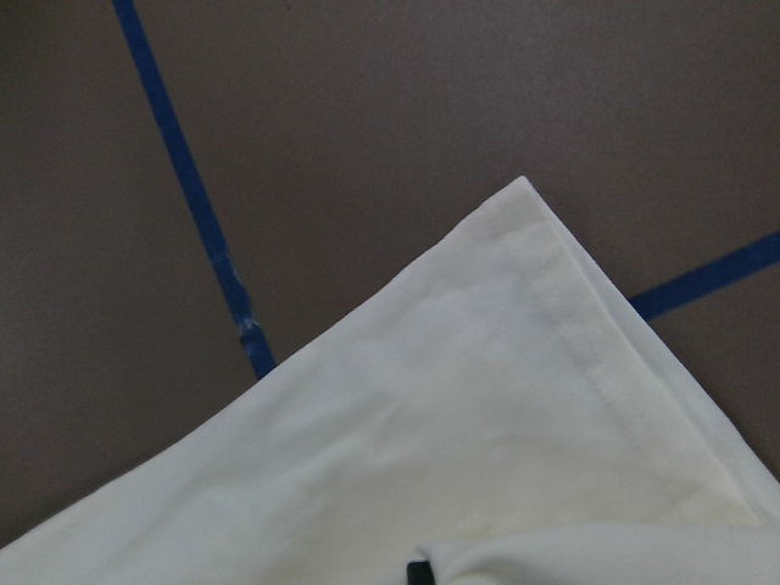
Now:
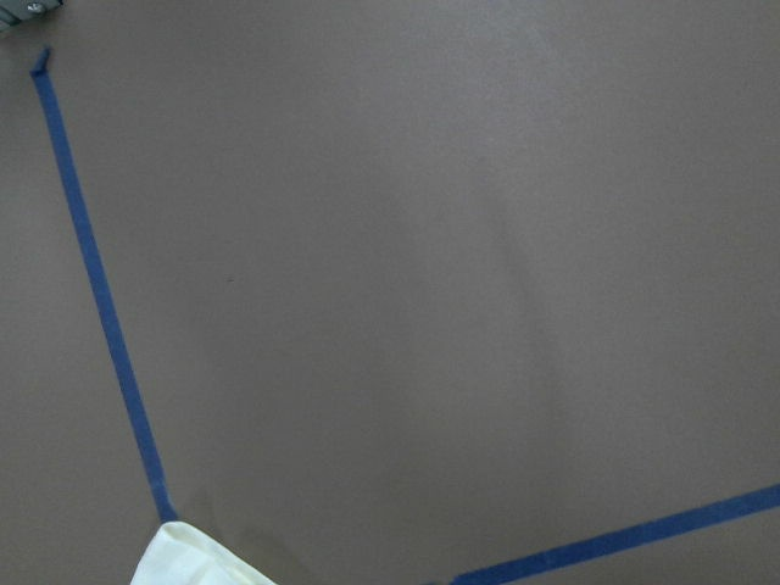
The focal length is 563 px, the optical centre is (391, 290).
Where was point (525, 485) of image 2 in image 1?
[703, 171]
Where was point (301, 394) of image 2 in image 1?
[387, 121]
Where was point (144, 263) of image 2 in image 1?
[188, 18]
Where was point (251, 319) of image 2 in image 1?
[318, 50]
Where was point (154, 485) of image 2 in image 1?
[215, 264]
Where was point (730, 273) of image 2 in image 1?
out of view
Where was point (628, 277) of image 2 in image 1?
out of view
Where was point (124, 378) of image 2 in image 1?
[173, 148]
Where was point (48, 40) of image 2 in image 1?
out of view
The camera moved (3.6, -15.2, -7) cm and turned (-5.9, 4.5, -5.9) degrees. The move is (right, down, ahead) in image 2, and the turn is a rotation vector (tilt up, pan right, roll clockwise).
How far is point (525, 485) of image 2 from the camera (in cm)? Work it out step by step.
Same point in image 1: (703, 171)
Lens distortion: small
With the camera's turn undone = (703, 171) rotated by (5.9, -4.5, 5.9) degrees = (667, 145)
Parallax in y = 145 − 485 = -340 px
Pixels from centre = 145 − 290 = -145 px
Depth = (focal length × move down − pixels from centre × move ahead) ÷ parallax = (563 × (-15.2) − (-145) × (-7)) ÷ (-340) = (-8557.6 − 1015) ÷ (-340) = -9572.6 ÷ (-340) = 28.2 cm
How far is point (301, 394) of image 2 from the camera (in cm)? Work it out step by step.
Same point in image 1: (387, 121)
Lens distortion: small
With the camera's turn undone = (387, 121) rotated by (5.9, -4.5, 5.9) degrees = (363, 53)
Parallax in y = 53 − 394 = -341 px
Pixels from centre = 53 − 290 = -237 px
Depth = (focal length × move down − pixels from centre × move ahead) ÷ parallax = (563 × (-15.2) − (-237) × (-7)) ÷ (-341) = (-8557.6 − 1659) ÷ (-341) = -10216.6 ÷ (-341) = 30.0 cm
